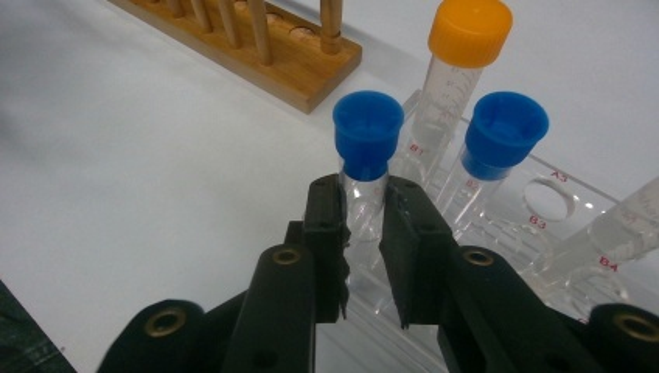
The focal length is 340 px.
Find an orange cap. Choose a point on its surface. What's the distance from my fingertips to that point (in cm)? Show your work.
Where the fingertips would meet: at (355, 205), depth ≈ 11.2 cm
Orange cap: at (473, 24), depth ≈ 9.1 cm
Ahead = object depth - fingertip depth = 9.1 - 11.2 = -2.1 cm
Right of the fingertips ≈ 3.0 cm
Down from the fingertips ≈ -5.0 cm
Distance = √(ahead² + right² + down²) = √((-2.1)² + 3.0² + (-5.0)²) = 6.2 cm
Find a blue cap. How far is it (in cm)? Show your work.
Position in the image: (369, 114)
Edge pixels: (368, 92), (368, 181)
Span in the image = 181 - 92 = 89 px
Actual span ≈ 1.9 cm
Distance from the camera = focal length × actual span / span in the image = 340 × 1.9 / 89 = 7.3 cm
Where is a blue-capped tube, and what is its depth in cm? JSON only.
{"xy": [509, 125], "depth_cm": 7.9}
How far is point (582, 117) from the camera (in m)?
0.24
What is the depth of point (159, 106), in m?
0.23
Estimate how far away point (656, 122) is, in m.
0.24
